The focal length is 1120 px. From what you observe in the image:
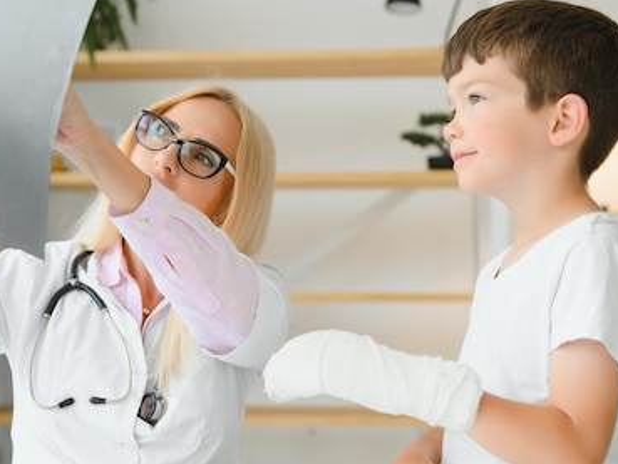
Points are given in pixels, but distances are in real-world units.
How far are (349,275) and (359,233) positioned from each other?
0.47ft

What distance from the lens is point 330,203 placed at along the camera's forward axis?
3784 millimetres

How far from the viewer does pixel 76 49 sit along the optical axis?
3.27ft

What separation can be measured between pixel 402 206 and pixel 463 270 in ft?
0.95

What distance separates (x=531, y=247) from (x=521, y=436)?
0.97 ft

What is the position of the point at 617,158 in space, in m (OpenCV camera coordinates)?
(0.89, -0.21, 3.31)

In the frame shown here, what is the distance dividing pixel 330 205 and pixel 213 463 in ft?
7.49

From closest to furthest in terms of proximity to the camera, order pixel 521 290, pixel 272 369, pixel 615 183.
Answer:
pixel 272 369 < pixel 521 290 < pixel 615 183

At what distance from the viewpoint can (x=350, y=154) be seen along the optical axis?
3.81 meters

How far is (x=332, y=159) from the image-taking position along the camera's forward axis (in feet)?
12.5

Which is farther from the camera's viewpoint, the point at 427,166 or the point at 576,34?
the point at 427,166

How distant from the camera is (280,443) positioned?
376cm

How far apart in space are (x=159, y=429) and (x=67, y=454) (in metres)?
0.13

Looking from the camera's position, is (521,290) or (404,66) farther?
(404,66)

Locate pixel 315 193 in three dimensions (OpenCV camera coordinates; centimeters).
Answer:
(2, -13, 380)

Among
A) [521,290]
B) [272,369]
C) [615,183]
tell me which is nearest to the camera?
[272,369]

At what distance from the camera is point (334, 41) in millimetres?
3849

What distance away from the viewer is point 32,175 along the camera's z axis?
1.04 m

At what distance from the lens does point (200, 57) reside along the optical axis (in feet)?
11.1

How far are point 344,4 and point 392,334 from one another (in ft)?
3.71

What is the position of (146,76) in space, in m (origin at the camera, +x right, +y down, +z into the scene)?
(-0.53, -0.51, 3.64)

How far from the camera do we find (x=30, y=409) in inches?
59.9
